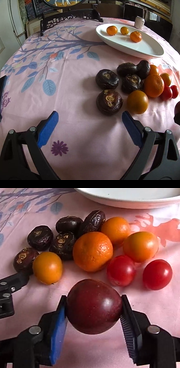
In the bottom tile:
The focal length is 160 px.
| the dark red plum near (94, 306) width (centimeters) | 4 |
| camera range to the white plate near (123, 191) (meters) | 0.27 |
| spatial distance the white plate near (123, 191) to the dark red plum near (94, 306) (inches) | 9 |
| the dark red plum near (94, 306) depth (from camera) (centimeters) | 10 |
